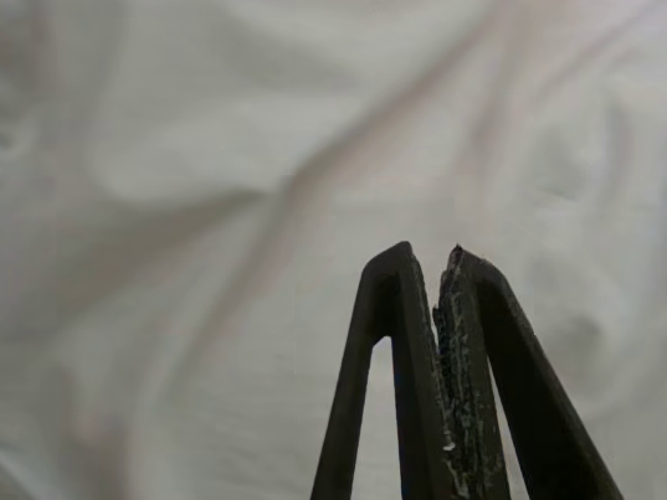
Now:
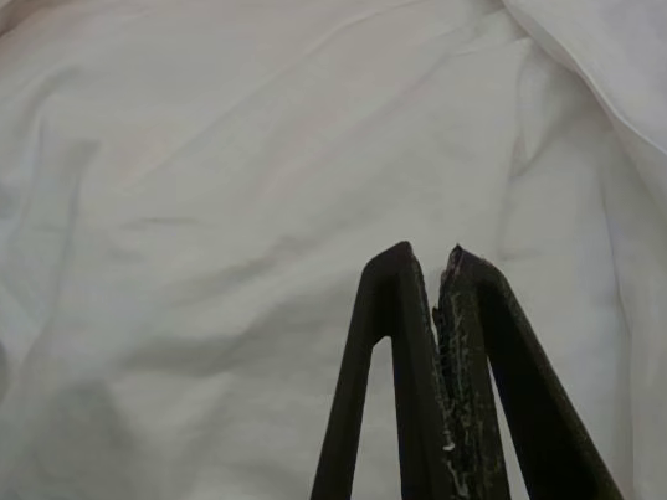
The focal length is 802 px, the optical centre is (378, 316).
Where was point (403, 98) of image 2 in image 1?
out of view
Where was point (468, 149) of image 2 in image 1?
out of view
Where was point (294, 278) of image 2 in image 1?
out of view
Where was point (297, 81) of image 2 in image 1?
out of view
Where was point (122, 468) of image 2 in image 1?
out of view
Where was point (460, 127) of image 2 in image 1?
out of view
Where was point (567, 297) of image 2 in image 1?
out of view
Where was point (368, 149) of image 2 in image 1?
out of view
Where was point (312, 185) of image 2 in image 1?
out of view
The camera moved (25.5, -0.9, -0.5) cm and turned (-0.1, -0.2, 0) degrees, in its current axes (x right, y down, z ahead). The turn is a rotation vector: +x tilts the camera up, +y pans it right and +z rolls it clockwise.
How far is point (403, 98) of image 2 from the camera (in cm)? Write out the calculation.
In image 1: out of view, so can't triangulate
Depth by eye ≈ 35.0 cm
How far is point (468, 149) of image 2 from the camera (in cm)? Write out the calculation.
In image 1: out of view, so can't triangulate
Depth by eye ≈ 32.8 cm
